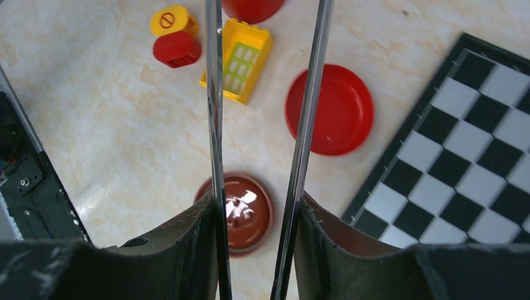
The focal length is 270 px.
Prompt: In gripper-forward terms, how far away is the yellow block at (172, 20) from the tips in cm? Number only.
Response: 31.1

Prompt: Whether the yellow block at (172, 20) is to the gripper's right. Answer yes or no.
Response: No.

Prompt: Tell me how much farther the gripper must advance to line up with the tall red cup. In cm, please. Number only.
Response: 29.5

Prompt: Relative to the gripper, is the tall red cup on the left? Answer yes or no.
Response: Yes.

